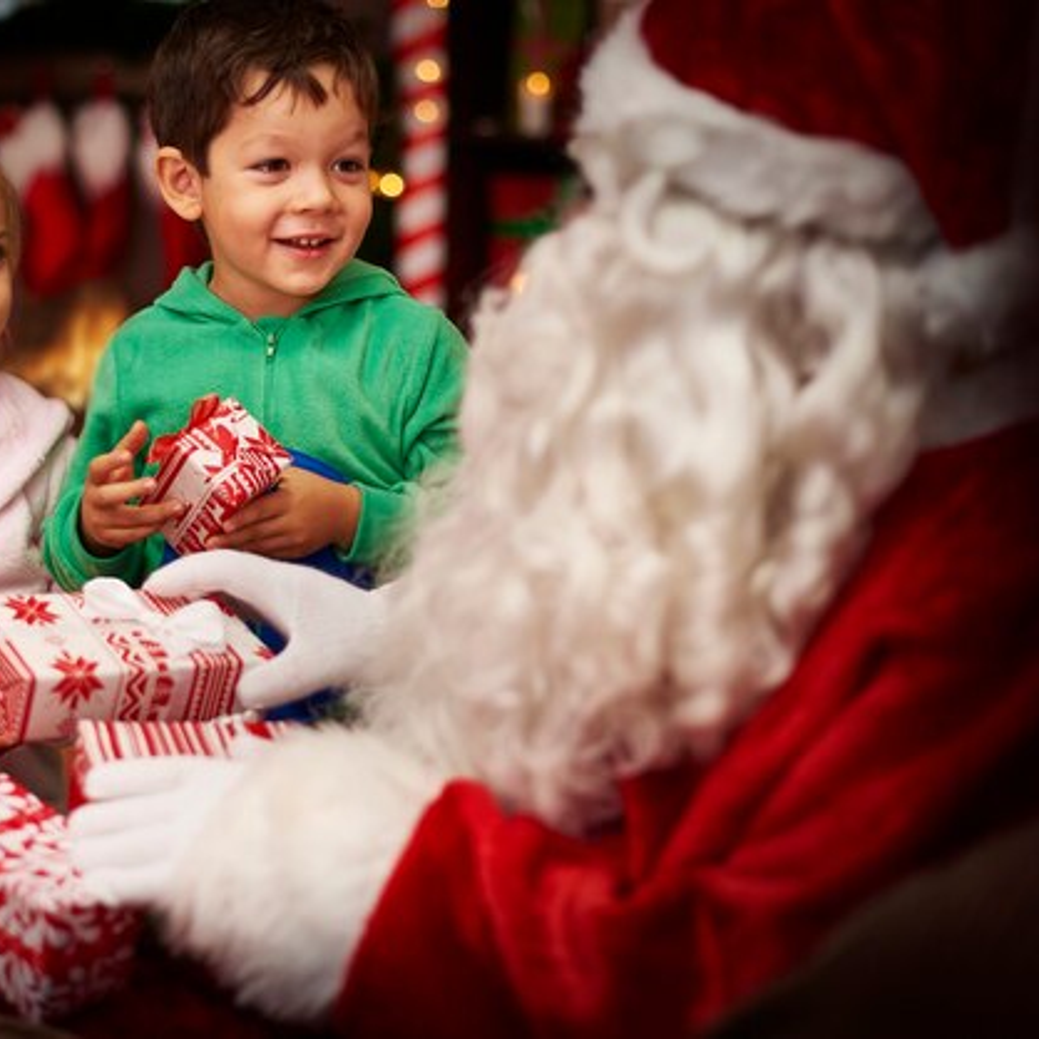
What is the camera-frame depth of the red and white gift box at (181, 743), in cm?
107.5
